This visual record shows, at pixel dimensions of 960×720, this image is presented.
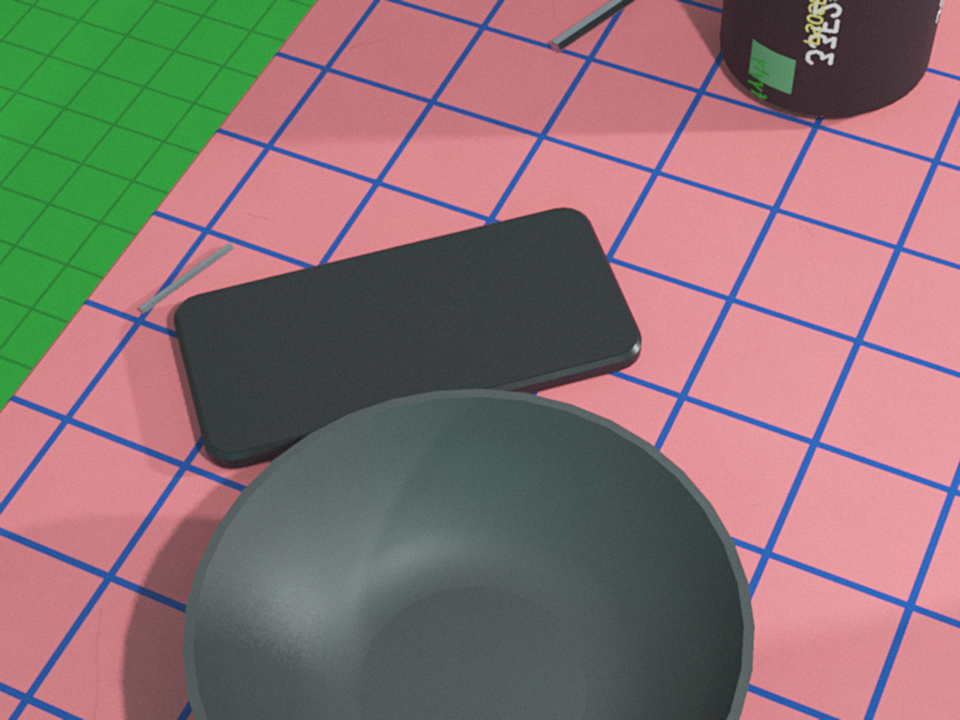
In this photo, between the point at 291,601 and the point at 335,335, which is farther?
the point at 335,335

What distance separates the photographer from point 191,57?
189.9 centimetres

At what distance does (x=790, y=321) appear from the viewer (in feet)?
2.005

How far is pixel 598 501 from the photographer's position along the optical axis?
1.772 ft

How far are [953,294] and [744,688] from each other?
19.9 centimetres

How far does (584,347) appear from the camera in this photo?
1.956 feet

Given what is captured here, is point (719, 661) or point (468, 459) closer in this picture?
point (719, 661)

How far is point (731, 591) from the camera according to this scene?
19.71 inches

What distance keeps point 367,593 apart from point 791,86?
0.825 ft

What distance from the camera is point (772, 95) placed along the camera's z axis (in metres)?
0.663

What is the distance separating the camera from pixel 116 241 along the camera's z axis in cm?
174.3

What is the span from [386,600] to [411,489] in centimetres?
3.4

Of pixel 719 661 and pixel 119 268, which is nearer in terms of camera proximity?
pixel 719 661

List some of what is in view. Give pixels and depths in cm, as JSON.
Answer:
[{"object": "phone", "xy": [402, 330], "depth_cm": 60.3}]

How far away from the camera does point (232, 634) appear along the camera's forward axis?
0.510 meters

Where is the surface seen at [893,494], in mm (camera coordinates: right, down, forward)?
(131, 43, 567)

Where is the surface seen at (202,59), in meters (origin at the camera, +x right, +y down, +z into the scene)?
(-0.293, -0.318, 1.896)
